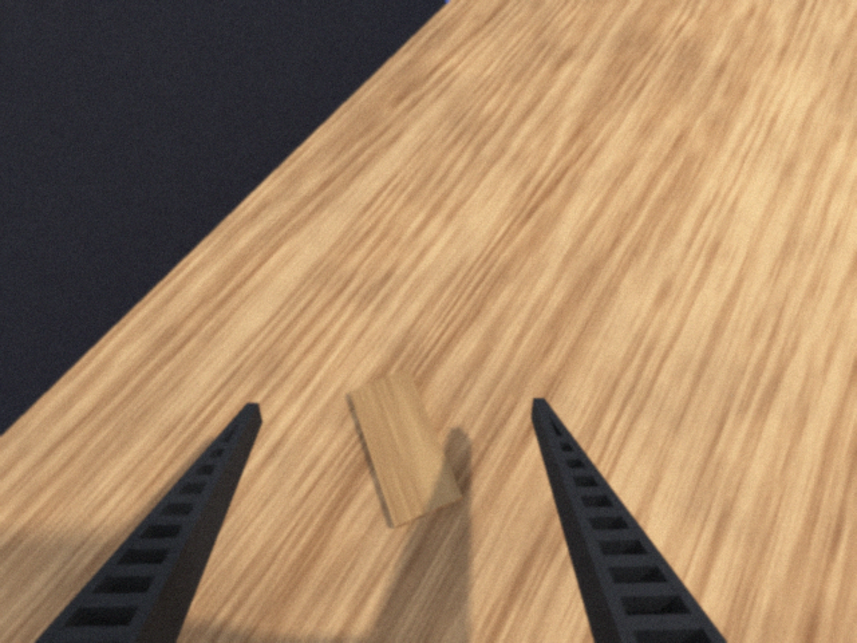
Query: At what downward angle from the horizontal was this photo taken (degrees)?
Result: 59 deg
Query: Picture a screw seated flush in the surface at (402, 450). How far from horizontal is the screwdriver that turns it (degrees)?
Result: 90 deg
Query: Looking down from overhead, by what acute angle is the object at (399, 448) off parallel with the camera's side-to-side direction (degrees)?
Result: 68 deg
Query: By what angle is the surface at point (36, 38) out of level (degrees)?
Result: 90 deg
